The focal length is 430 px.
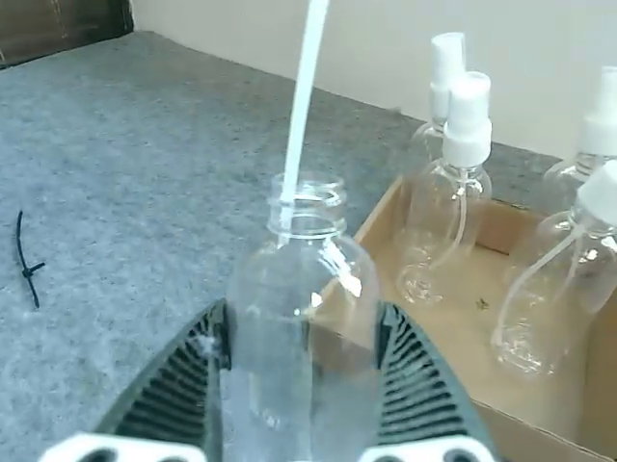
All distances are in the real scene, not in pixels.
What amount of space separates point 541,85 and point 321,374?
0.382 meters

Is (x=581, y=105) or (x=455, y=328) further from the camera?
(x=581, y=105)

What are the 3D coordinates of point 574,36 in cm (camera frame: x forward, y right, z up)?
(36.1, 21.1, 16.3)

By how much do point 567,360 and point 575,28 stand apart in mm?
274

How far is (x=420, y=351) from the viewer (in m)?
0.102

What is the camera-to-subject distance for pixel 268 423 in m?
0.124

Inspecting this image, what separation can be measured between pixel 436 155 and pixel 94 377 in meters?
0.230

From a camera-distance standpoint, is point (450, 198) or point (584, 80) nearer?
point (450, 198)

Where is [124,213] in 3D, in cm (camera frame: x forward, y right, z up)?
(34.3, -15.3, 1.5)

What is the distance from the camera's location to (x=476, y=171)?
21.7 cm

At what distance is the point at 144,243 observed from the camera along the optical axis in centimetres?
31.7

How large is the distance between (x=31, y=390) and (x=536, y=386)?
0.271 meters

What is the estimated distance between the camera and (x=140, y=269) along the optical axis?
0.974 feet

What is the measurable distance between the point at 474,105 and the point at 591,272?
0.298ft

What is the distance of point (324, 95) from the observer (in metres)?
0.517

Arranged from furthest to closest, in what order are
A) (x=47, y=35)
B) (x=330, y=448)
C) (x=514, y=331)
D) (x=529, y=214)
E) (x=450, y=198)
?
1. (x=47, y=35)
2. (x=529, y=214)
3. (x=514, y=331)
4. (x=450, y=198)
5. (x=330, y=448)

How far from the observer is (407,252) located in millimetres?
304

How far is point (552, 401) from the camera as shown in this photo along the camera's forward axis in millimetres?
231

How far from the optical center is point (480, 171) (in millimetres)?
219

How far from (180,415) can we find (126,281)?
229 millimetres

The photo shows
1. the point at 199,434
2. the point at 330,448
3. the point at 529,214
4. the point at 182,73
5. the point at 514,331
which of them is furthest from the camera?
the point at 182,73

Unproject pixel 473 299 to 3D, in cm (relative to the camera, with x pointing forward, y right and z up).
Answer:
(28.3, 10.0, -4.4)

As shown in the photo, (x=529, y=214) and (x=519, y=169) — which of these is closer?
(x=529, y=214)
